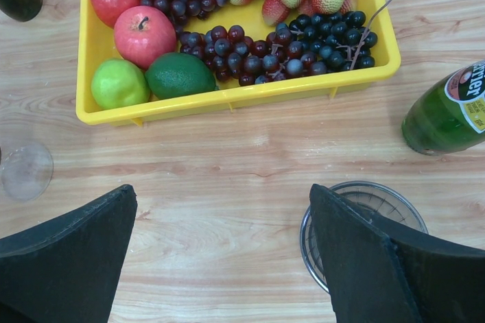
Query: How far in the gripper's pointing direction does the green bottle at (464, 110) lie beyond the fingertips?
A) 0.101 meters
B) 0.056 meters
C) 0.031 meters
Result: A) 0.101 meters
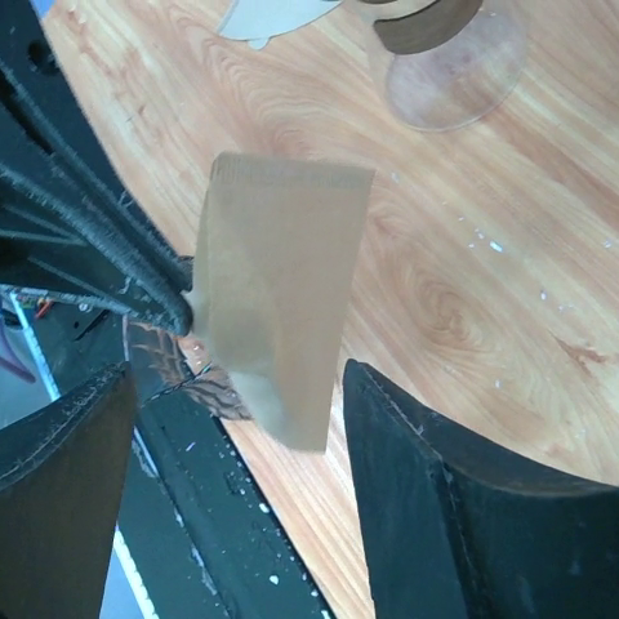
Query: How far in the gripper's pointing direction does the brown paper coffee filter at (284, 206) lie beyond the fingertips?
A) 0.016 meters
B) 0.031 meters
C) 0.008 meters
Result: B) 0.031 meters
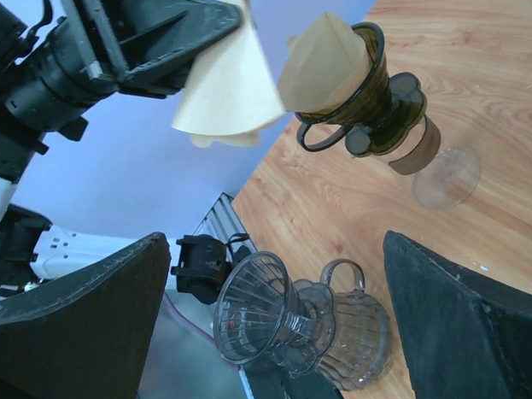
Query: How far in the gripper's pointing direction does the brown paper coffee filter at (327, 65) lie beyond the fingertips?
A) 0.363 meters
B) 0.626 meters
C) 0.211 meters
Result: C) 0.211 meters
